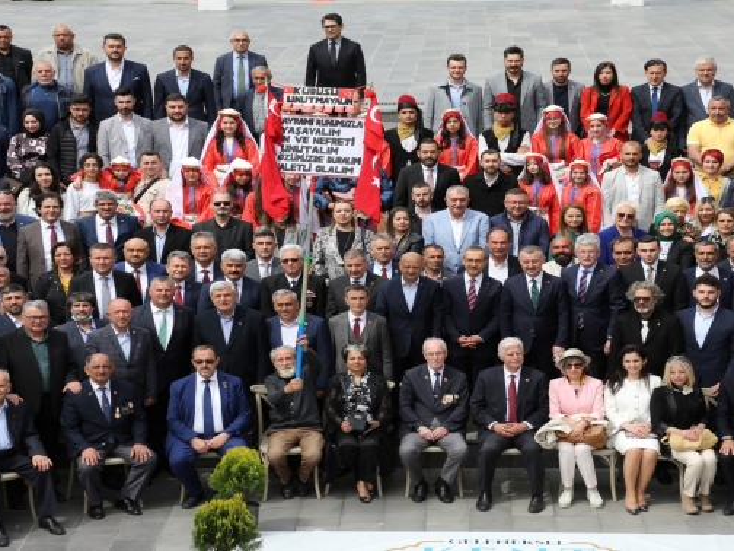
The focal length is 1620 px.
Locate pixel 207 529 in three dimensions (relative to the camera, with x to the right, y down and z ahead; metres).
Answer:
(-1.16, 1.85, 11.82)

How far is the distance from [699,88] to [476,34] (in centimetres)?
871

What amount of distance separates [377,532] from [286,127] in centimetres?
405

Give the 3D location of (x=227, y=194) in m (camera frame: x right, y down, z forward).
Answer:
(-1.36, -0.79, 15.87)

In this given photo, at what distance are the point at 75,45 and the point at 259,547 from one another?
27.8ft

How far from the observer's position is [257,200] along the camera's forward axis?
16218mm

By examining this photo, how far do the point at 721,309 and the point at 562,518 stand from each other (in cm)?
242

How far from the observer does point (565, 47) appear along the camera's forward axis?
2476 cm

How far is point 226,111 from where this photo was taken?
1719 cm

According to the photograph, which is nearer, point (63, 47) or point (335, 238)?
point (335, 238)

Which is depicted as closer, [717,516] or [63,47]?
[717,516]

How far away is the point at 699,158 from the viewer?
1708 cm

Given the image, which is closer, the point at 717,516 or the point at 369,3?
the point at 717,516

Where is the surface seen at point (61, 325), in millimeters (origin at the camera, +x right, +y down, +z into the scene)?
(-2697, 444, 14387)

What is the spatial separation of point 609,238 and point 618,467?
245cm

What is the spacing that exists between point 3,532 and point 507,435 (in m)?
4.28

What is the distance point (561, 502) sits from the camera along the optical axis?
13.8 m

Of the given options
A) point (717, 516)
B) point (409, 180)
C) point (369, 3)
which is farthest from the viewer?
point (369, 3)

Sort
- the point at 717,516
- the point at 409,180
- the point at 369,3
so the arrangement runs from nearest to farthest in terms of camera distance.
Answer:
1. the point at 717,516
2. the point at 409,180
3. the point at 369,3

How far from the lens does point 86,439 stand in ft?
45.6

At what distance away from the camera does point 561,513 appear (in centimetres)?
1368

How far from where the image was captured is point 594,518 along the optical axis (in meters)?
13.6

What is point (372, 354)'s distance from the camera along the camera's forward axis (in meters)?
14.5
